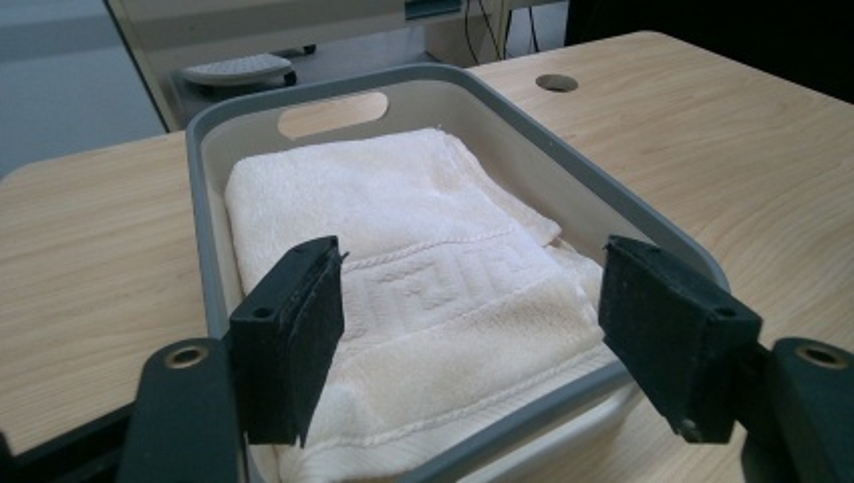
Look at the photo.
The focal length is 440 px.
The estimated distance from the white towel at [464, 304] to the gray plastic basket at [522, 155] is 11.6 centimetres.
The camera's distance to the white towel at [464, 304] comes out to 21.2 centimetres.
